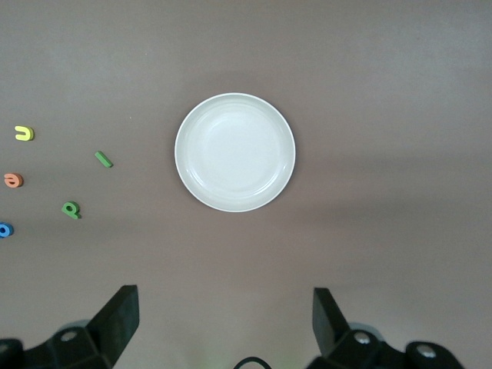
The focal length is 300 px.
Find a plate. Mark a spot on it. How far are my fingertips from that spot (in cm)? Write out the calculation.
Where the fingertips would meet: at (228, 294), depth ≈ 16.4 cm
Plate: at (234, 149), depth ≈ 50.9 cm
Ahead = object depth − fingertip depth = 50.9 − 16.4 = 34.5 cm
Right of the fingertips ≈ -1.1 cm
Down from the fingertips ≈ -12.1 cm
Total distance = √(ahead² + right² + down²) = √(34.5² + (-1.1)² + (-12.1)²) = 36.6 cm
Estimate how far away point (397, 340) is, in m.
0.603
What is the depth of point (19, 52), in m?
0.471
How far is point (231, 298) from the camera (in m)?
0.587
